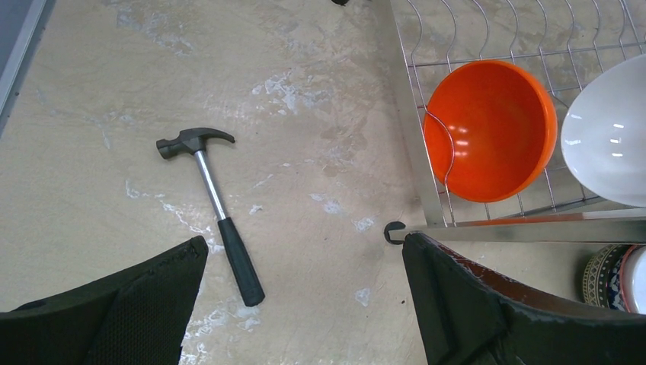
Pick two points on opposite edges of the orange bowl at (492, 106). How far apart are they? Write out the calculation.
Real span ≈ 10.8 cm
Edges: (474, 62), (508, 197)
Span in the image = √((508 - 474)² + (197 - 62)²) = 139 px
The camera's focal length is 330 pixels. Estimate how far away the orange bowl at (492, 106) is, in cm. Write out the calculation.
Distance = focal length · real span / span in the image = 330 · 10.8 / 139 = 25.6 cm
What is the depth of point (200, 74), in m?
0.311
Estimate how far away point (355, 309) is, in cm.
31.4
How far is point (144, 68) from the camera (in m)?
0.300
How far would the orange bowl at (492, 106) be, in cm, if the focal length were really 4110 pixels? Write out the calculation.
Distance = focal length · real span / span in the image = 4110 · 10.8 / 139 = 319.3 cm
